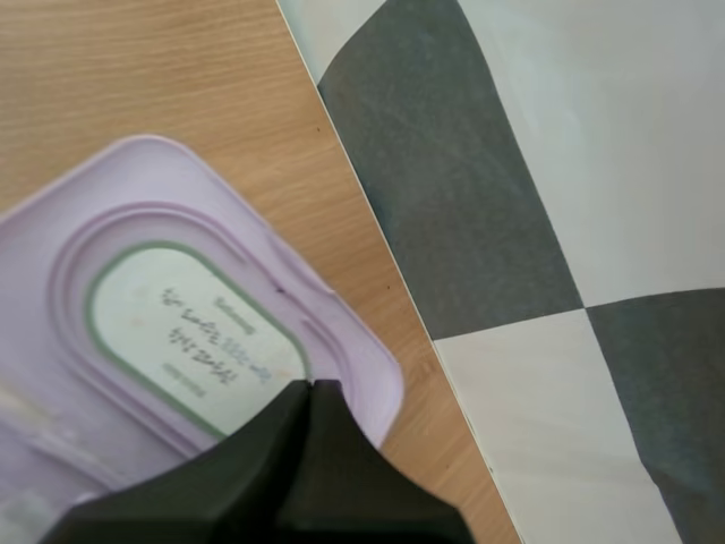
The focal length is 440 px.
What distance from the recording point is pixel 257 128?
0.698ft

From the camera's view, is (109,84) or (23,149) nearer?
(23,149)

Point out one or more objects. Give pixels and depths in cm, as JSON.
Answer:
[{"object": "raised lilac lid", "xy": [170, 316], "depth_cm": 16.0}]

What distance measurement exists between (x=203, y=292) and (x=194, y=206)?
1.38 inches

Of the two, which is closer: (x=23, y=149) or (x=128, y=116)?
(x=23, y=149)

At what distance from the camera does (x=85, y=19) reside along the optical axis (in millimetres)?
182

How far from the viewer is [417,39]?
0.624 feet

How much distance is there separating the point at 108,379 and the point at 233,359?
43mm

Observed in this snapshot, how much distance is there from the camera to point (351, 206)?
0.762ft

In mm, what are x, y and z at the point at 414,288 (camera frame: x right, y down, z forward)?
(26, 6, 238)

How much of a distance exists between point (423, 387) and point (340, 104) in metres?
0.15

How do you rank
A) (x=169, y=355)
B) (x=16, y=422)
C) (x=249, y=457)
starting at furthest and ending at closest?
(x=169, y=355) → (x=16, y=422) → (x=249, y=457)

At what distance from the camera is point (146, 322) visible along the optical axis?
15.5cm

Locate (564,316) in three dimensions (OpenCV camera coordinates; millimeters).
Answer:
(84, 17, 184)

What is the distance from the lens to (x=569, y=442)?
200mm

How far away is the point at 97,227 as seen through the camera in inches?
6.09

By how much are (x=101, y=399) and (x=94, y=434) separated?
0.036ft

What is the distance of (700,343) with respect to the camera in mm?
141
